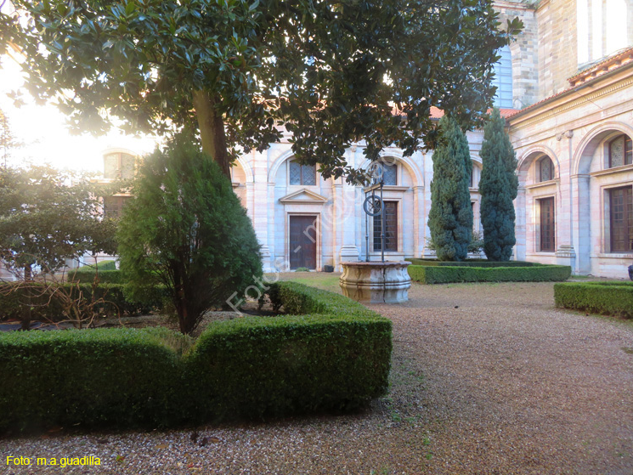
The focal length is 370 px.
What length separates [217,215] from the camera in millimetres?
3956

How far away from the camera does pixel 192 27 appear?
341 cm

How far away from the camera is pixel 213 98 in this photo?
17.6 ft

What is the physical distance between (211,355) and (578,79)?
19608mm

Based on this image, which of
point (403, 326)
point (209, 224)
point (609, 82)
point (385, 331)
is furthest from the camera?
point (609, 82)

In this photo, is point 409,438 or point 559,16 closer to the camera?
point 409,438

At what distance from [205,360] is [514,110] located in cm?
2431

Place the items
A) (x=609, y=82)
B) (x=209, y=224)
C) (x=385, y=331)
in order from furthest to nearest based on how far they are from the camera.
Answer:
1. (x=609, y=82)
2. (x=209, y=224)
3. (x=385, y=331)

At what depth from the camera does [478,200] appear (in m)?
19.9

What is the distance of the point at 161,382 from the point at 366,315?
1747 mm

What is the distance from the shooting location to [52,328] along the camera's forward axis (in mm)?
5695

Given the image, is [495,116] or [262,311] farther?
[495,116]

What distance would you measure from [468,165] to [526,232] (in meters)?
6.55

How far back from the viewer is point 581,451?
2.53 meters

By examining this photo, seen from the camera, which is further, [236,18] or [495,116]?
[495,116]

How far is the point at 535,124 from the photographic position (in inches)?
686

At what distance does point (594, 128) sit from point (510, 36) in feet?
40.5

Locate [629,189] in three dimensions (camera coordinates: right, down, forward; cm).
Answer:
(1190, -184, 1411)

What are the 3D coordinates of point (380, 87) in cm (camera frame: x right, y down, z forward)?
(101, -237, 588)

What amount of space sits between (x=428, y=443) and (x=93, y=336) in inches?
101

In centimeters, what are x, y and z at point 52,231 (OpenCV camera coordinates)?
(-345, -8, 484)

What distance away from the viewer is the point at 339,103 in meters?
5.38

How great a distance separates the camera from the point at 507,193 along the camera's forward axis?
15625 millimetres
